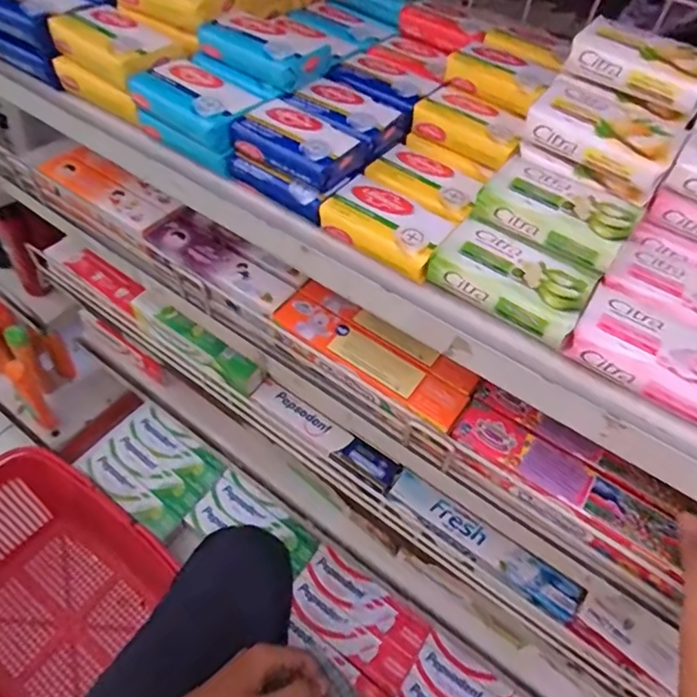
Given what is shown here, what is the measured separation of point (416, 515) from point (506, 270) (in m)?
0.296

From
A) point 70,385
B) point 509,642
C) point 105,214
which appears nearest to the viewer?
point 105,214

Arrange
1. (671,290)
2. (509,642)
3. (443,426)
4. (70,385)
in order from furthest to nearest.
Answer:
(70,385) > (509,642) > (443,426) > (671,290)

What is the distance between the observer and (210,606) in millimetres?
651

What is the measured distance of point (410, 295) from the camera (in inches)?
12.20

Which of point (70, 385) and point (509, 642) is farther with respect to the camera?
point (70, 385)

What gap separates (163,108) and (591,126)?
0.266 meters

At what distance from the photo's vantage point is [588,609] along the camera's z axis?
468 mm

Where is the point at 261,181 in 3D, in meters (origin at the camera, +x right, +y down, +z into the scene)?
(-0.056, -0.108, 0.342)

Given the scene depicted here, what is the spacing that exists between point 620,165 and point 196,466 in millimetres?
840

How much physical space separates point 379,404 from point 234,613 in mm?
377

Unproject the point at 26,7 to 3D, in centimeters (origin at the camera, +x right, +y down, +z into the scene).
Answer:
(-23.4, -24.9, 37.6)

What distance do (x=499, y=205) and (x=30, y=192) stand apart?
482 millimetres

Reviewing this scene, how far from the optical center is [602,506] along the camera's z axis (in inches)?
14.05

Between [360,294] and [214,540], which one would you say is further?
[214,540]

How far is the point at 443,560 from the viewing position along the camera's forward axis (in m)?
0.525

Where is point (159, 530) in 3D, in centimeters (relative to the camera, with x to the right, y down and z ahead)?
(-29.7, 28.3, 89.6)

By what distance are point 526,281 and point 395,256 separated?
7.3 cm

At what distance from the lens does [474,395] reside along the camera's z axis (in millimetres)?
401

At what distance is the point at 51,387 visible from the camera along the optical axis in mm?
1038

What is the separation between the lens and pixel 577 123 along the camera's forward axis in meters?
0.298

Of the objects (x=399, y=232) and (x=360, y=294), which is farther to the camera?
(x=360, y=294)

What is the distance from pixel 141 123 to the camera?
36.7cm
